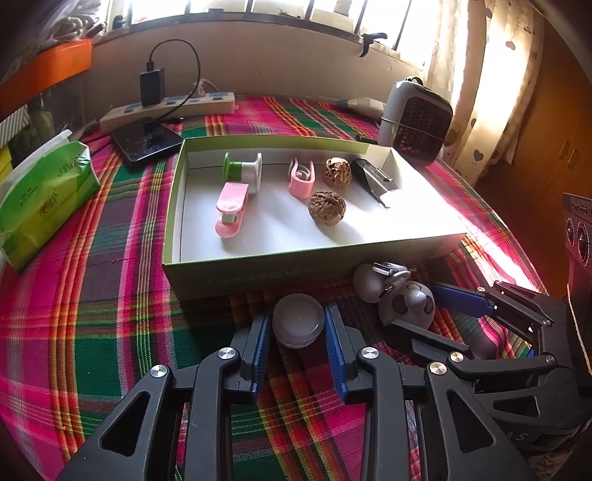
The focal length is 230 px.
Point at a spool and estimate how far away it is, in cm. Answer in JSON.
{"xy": [242, 170], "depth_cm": 17.5}
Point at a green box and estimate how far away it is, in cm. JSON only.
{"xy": [258, 273], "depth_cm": 12.1}
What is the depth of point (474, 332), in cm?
14.6
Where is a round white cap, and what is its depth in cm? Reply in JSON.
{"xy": [298, 320], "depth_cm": 11.2}
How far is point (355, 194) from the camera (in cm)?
22.4
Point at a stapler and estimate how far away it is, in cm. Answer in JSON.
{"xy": [373, 180], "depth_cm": 22.0}
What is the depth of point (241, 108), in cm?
35.9
